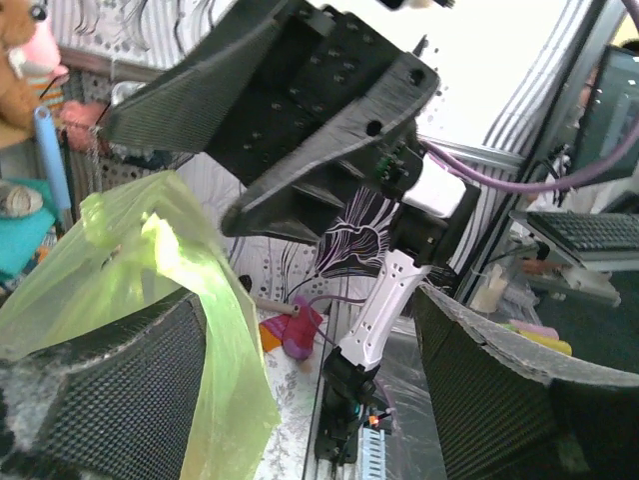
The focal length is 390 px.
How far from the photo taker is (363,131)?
15.9 centimetres

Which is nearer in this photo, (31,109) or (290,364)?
(31,109)

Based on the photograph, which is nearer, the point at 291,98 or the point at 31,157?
the point at 291,98

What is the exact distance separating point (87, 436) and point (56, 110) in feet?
2.698

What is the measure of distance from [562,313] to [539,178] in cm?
78.0

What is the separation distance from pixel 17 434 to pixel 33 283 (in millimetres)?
294

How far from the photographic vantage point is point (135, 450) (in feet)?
0.281

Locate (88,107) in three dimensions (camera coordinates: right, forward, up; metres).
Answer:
(-0.437, 0.731, 0.264)

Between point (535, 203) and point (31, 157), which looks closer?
point (535, 203)

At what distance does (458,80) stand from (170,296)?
729 millimetres

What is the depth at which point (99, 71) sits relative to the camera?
768 millimetres

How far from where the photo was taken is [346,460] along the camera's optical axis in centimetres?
64.2

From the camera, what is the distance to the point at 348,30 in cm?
17.7

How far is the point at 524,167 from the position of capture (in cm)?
76.3

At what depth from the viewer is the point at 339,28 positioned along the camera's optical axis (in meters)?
0.177

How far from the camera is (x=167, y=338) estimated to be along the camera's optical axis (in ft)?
0.333

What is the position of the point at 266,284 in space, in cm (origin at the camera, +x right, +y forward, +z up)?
(-13.7, 101.1, -9.8)
